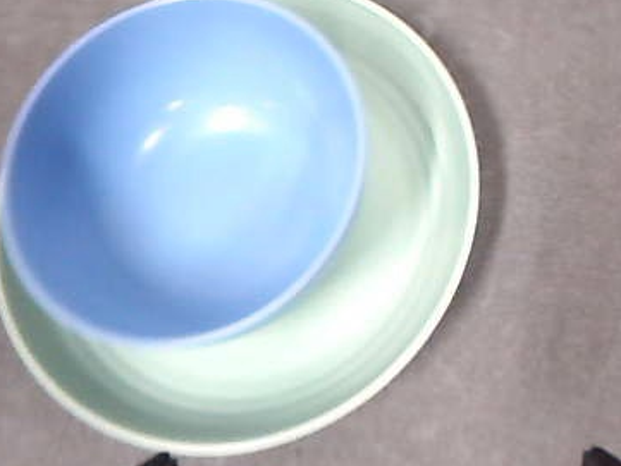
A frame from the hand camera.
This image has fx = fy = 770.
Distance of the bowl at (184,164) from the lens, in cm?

About 35.5 centimetres.

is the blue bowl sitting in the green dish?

Yes, the blue bowl is resting inside the green dish.

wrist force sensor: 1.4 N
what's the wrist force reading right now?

The wrist force sensor reads 1.4 N.

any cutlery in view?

No, none

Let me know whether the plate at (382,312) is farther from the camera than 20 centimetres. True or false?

True.

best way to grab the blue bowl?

Pinch its rim gently

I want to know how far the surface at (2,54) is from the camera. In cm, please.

About 40.1 centimetres.

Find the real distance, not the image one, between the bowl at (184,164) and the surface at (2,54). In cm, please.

About 11.8 centimetres.

